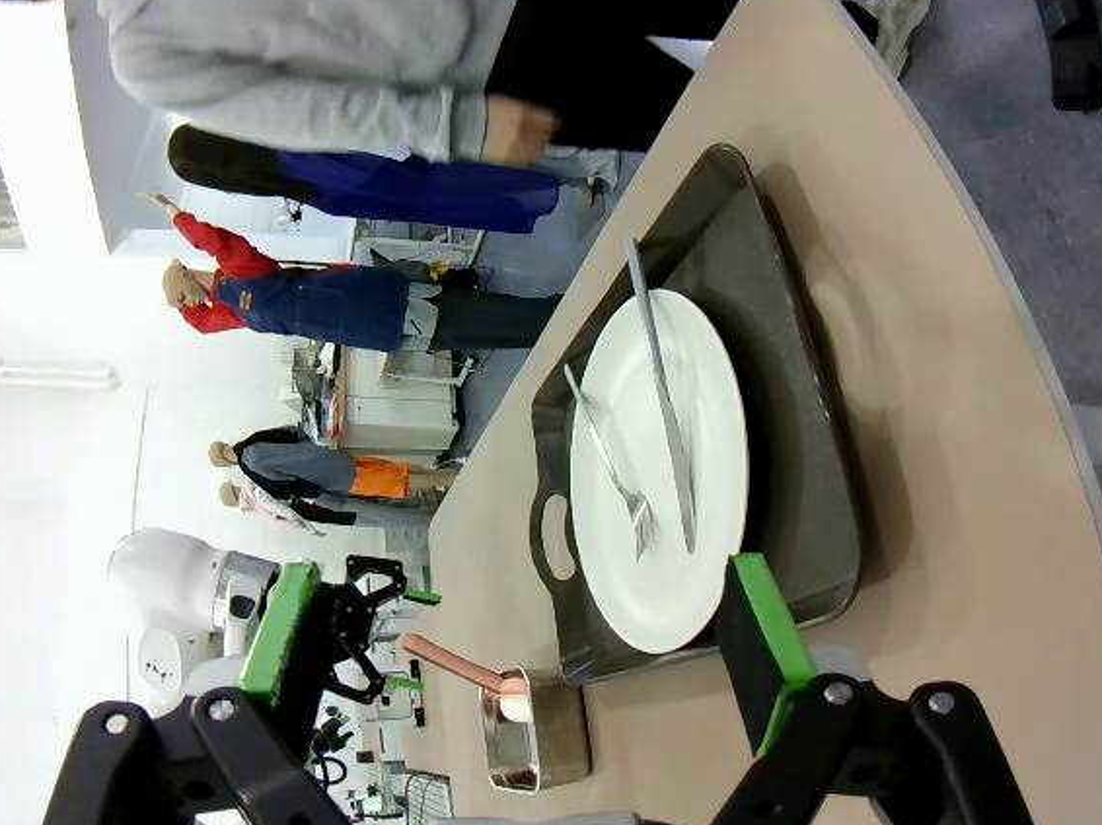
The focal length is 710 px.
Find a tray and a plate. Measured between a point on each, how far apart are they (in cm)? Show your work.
Tray: at (779, 382), depth ~ 39.1 cm
Plate: at (662, 467), depth ~ 49.6 cm
Offset in the image plane ~ 7.8 cm
Depth offset = 49.6 - 39.1 = 10.5 cm
Straight-line distance = sqrt(offset in the image plane**2 + depth offset**2) = sqrt(7.8**2 + 10.5**2) = 13.1 cm
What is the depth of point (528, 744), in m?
0.74
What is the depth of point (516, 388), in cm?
86.4
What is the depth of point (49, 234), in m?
3.97
